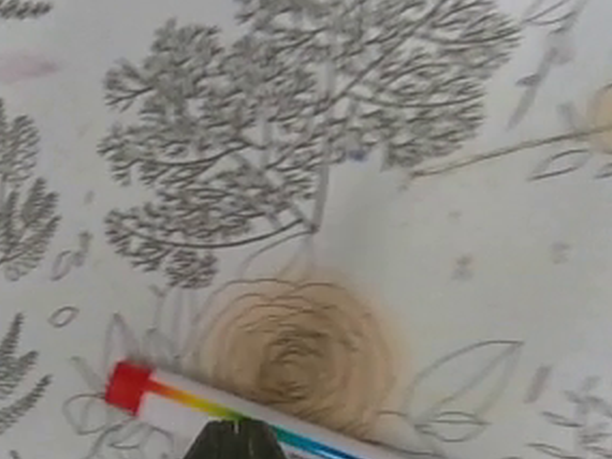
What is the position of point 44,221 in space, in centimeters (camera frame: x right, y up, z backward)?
(-5.1, 0.1, -16.1)

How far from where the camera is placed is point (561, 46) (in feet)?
0.523

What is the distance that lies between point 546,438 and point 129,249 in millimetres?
91

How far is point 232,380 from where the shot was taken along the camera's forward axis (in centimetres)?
16.5

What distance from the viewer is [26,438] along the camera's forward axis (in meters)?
0.166

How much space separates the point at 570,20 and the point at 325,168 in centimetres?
5.0

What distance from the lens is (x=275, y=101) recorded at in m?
0.159

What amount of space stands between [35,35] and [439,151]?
0.077m

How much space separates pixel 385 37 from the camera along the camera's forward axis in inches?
6.24

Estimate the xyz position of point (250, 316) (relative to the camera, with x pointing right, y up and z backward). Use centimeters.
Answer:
(-1.1, -1.7, -16.4)

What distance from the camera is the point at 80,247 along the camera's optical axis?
0.162 metres

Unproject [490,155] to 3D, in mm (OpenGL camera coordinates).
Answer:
(34, 13, -162)

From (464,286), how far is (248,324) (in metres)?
0.042

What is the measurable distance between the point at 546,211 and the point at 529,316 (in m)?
0.020

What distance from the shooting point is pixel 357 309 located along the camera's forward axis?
0.539 ft

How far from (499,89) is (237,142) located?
49mm

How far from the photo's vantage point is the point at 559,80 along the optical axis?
160mm

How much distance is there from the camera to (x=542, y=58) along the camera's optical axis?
0.524 feet
